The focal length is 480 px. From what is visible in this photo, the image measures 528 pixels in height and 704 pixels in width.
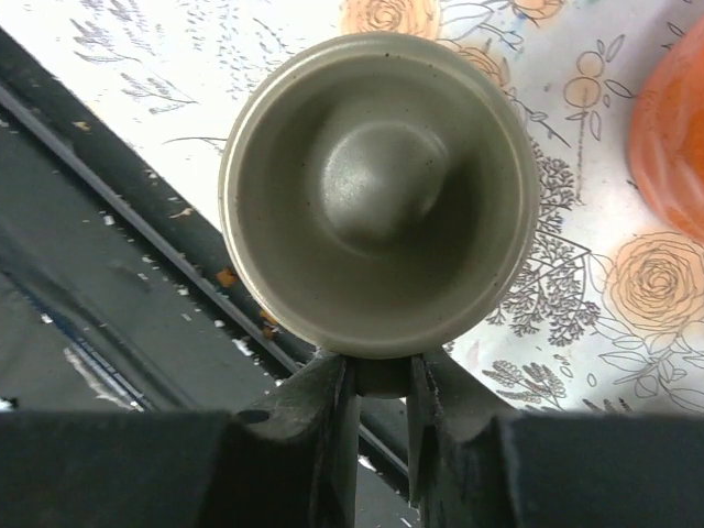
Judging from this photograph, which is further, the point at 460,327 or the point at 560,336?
the point at 560,336

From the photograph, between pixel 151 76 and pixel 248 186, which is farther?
pixel 151 76

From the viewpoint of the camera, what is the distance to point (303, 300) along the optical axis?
114mm

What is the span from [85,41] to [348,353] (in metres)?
0.206

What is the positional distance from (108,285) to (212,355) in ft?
0.205

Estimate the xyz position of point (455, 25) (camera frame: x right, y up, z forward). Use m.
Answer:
(0.040, 0.091, 0.180)

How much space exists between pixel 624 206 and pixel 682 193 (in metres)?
0.051

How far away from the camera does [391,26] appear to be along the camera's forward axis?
187 millimetres

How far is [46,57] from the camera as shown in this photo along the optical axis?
0.755 feet

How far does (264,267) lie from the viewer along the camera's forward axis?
10.9cm

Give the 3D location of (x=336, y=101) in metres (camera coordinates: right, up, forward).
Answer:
(-0.004, 0.039, 0.114)

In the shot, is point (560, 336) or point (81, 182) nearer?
point (560, 336)

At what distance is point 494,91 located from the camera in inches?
3.69

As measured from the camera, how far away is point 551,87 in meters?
0.174

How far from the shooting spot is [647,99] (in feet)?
0.485

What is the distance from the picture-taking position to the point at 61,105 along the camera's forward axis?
0.764 feet

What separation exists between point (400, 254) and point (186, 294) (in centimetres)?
12.8

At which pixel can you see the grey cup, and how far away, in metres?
(377, 193), 0.138 metres
